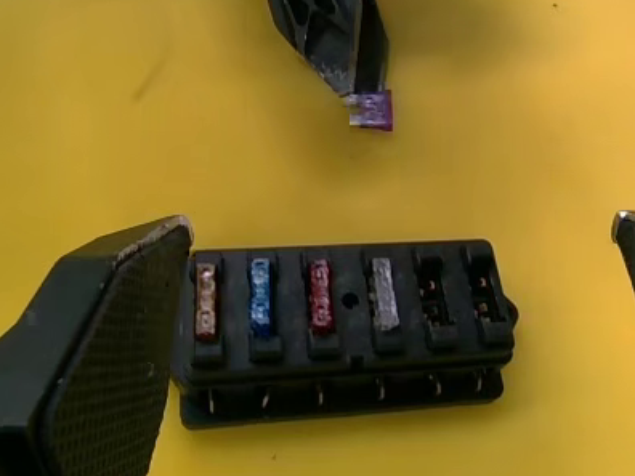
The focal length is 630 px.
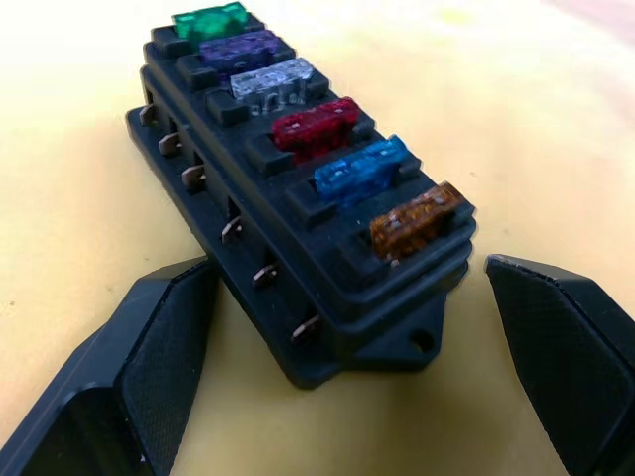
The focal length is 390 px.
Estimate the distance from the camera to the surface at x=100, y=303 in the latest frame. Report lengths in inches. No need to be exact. Roughly 3 inches.
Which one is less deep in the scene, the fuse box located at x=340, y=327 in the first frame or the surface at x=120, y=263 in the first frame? The surface at x=120, y=263 in the first frame, it seems.
